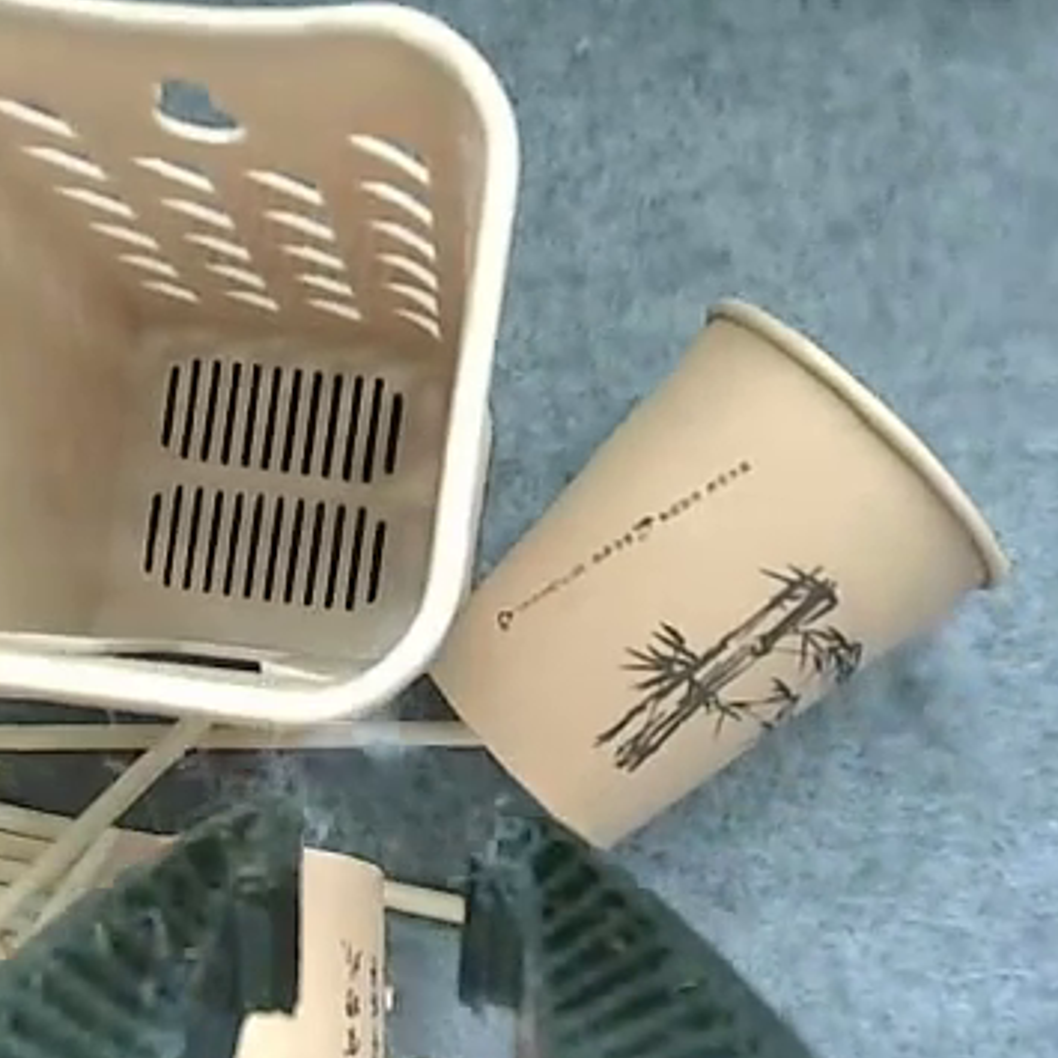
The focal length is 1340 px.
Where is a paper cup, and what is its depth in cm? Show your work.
Location: (758, 534)
Endpoints: (520, 782), (890, 411)
Size in pixels = √((890 - 520)² + (782 - 411)²) = 524 px
Actual size ≈ 9.1 cm
Depth = focal length · actual size / size in pixels = 1340 · 9.1 / 524 = 23.3 cm
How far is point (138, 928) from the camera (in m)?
0.108
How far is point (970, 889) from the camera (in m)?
0.284
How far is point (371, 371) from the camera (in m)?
0.290
